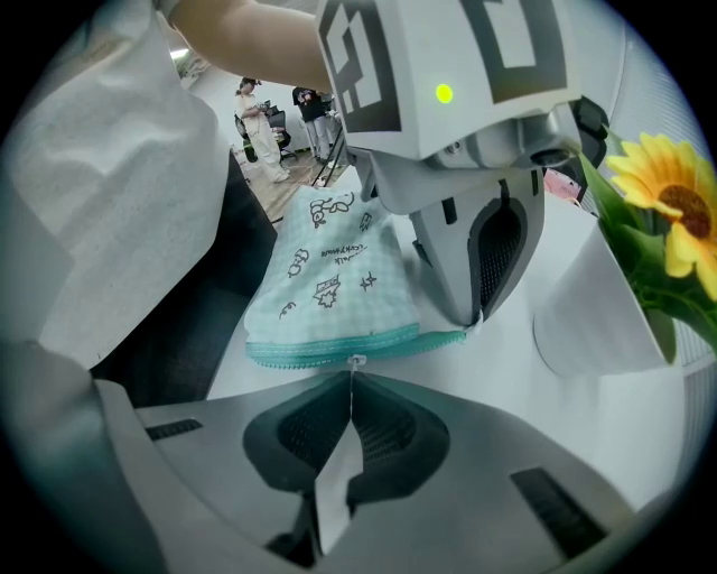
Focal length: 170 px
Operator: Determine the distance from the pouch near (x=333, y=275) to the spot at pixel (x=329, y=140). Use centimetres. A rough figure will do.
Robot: 251 cm or so.
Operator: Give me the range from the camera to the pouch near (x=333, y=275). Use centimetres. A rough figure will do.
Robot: I'd estimate 13 cm.
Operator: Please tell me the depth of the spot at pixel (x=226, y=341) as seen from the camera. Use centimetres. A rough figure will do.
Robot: Estimated at 14 cm.
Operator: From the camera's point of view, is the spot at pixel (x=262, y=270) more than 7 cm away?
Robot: yes
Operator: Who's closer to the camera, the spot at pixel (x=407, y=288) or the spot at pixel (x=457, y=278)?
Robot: I'd say the spot at pixel (x=457, y=278).
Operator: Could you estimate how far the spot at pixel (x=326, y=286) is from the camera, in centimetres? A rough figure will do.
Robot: About 13 cm from the camera.
